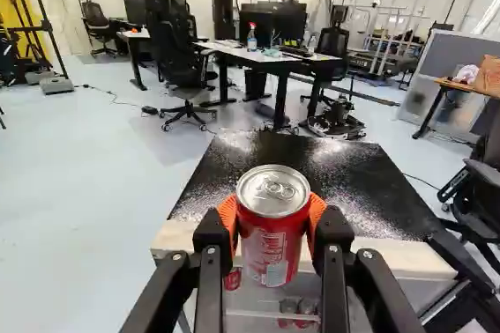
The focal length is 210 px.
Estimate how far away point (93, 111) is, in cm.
246.5
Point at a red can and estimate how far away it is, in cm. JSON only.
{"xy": [273, 191], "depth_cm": 16.6}
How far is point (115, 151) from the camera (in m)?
1.820
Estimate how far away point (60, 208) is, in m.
1.272
